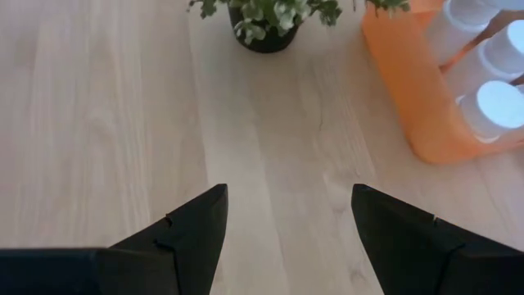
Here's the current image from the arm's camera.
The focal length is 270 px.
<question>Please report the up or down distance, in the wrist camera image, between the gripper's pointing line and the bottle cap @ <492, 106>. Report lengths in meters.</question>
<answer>Up by 0.020 meters.</answer>
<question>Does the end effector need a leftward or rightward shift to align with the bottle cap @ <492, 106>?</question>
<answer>Right.</answer>
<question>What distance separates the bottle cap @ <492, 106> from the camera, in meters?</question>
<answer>Roughly 0.177 meters.</answer>
